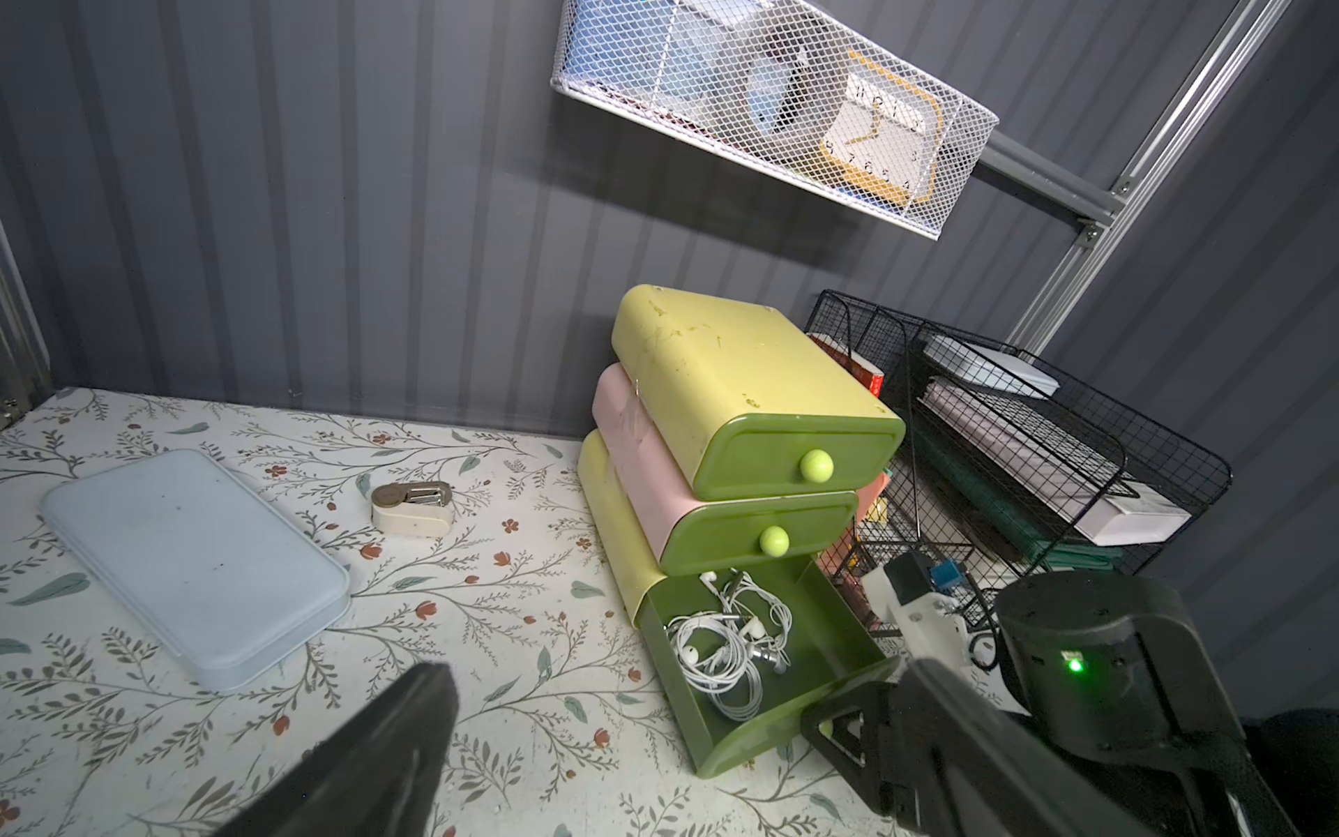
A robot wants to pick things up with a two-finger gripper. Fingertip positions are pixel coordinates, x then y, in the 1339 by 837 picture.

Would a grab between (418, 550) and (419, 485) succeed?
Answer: Yes

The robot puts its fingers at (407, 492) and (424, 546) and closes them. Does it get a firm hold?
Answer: Yes

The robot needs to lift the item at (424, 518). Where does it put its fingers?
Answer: [[361, 519], [459, 499]]

